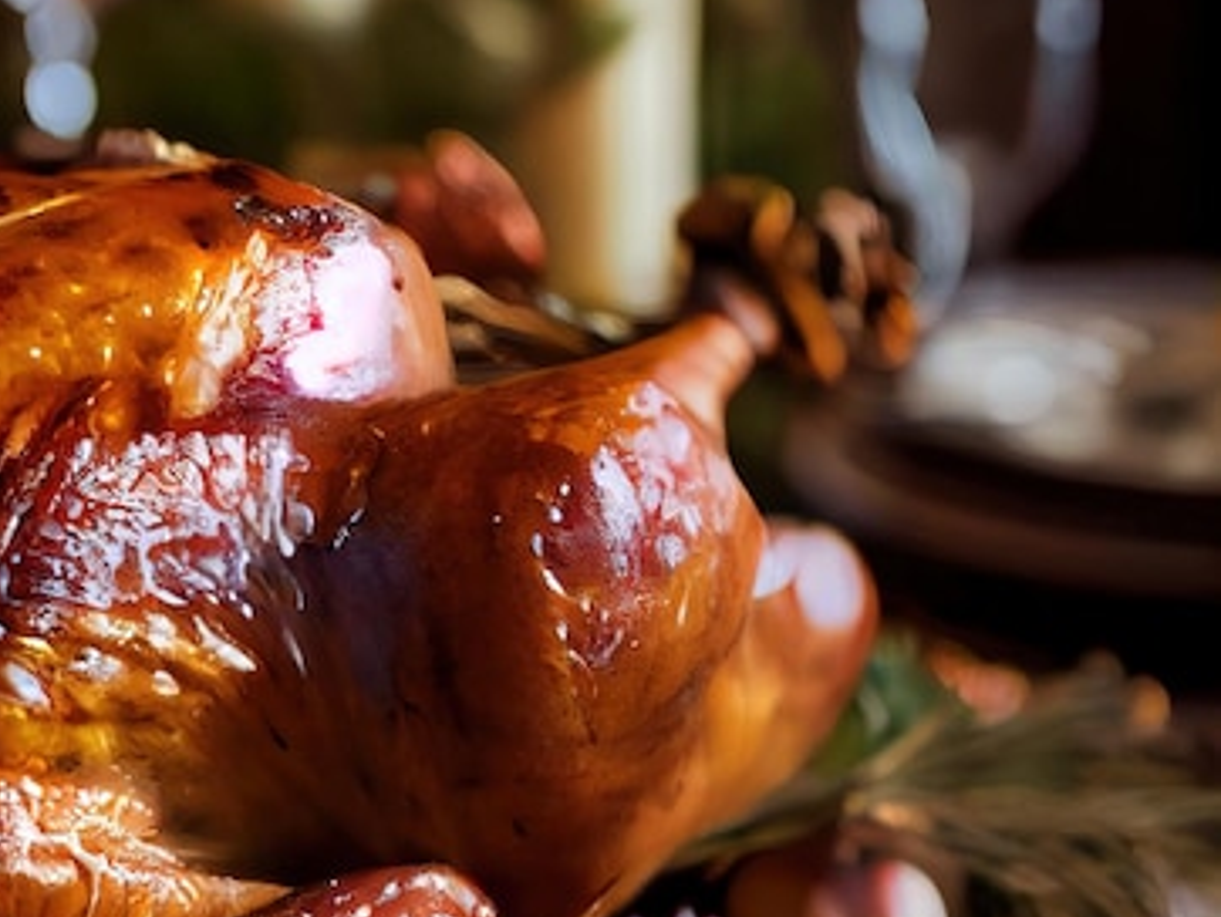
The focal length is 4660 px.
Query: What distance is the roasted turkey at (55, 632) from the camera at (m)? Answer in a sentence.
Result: The camera is separated from the roasted turkey at (55, 632) by 0.837m.
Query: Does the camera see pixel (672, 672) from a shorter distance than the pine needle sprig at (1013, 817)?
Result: yes
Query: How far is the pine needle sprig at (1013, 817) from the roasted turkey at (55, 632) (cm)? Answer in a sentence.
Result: As the crow flies, the pine needle sprig at (1013, 817) to the roasted turkey at (55, 632) is 26.2cm.
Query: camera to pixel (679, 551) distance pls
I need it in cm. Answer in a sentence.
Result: Pixel (679, 551) appears at a camera distance of 86.7cm.
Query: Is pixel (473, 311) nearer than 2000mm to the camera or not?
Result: yes
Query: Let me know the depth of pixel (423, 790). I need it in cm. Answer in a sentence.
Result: Relative to the camera, pixel (423, 790) sits at a depth of 86.3cm.
